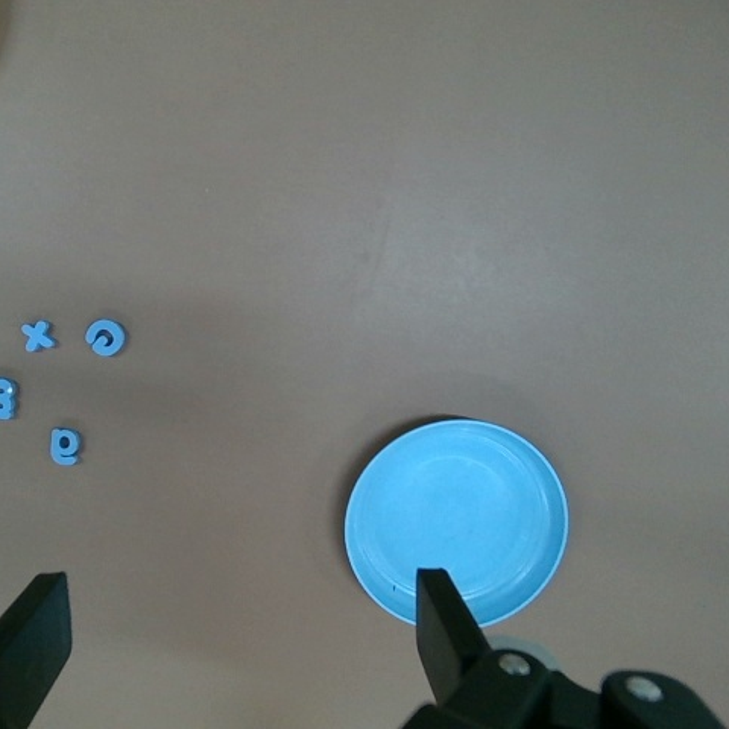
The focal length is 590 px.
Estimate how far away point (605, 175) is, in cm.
49.8
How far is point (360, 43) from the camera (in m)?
0.486
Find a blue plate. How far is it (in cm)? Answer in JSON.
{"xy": [457, 497], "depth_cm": 53.4}
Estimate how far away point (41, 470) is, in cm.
54.0
